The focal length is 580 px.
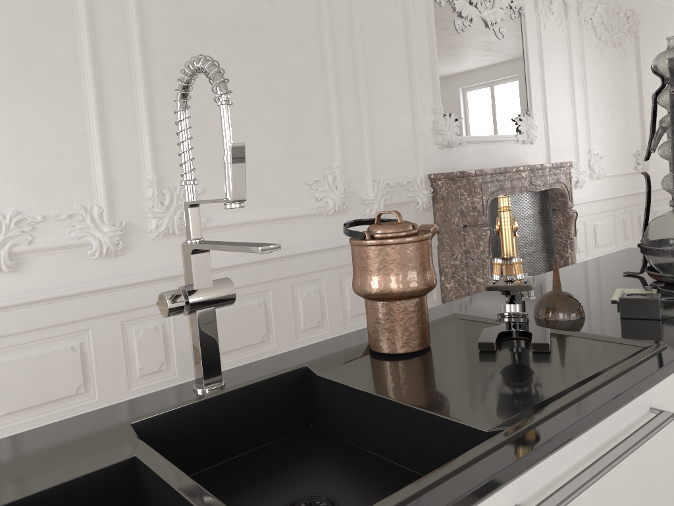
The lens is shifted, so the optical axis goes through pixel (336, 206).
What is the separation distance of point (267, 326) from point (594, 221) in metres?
4.48

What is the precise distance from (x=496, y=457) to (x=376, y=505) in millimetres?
176

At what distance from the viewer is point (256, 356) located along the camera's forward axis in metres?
3.83

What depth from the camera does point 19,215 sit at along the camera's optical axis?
2.97 meters

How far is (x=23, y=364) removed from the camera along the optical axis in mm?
2956

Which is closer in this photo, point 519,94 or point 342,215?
point 342,215

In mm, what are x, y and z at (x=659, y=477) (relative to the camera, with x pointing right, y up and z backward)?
(514, -432, -927)

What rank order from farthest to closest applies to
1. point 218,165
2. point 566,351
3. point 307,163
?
point 307,163 → point 218,165 → point 566,351

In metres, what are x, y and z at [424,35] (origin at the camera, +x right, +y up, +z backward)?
(0.75, 1.46, -4.96)

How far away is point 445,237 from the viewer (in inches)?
192

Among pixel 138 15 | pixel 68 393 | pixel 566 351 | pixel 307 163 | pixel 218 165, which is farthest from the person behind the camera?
pixel 307 163

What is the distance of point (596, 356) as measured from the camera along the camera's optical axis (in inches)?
40.9

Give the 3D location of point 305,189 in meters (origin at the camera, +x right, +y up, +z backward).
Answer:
(-0.22, 0.12, -4.13)

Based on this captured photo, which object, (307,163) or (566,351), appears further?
(307,163)

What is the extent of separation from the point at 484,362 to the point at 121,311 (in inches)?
105

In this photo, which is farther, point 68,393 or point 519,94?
point 519,94

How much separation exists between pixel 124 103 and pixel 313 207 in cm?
144

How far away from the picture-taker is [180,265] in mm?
3520

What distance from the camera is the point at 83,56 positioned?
3193 millimetres

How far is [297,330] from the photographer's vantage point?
4045 millimetres

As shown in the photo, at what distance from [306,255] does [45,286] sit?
1.68 meters

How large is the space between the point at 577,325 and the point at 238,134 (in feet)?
9.52

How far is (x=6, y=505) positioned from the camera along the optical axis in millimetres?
717
